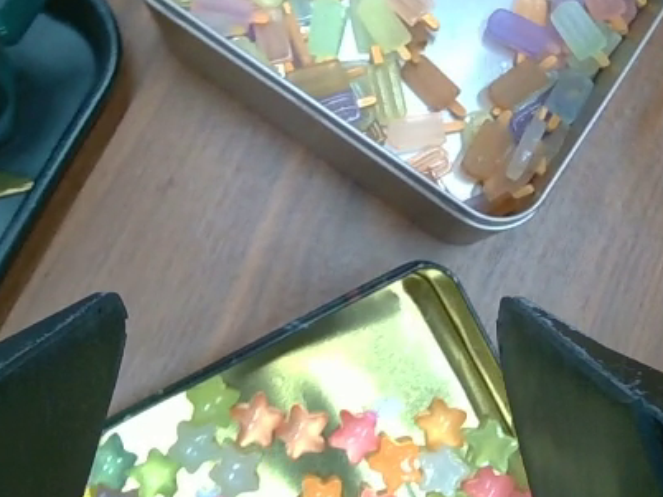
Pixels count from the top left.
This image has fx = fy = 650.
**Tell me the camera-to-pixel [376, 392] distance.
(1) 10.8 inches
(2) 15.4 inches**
1

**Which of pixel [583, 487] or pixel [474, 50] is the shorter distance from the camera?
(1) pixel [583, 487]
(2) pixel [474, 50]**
1

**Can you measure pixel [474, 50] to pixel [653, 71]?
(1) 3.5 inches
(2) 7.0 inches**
1

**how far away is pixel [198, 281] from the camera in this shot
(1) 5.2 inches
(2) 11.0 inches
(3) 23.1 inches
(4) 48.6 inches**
2

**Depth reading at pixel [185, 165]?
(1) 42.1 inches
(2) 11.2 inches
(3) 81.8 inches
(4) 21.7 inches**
2

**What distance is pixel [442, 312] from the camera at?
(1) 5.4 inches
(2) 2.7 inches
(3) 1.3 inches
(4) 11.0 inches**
4

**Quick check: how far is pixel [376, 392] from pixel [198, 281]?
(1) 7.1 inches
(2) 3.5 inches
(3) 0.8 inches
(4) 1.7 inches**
2

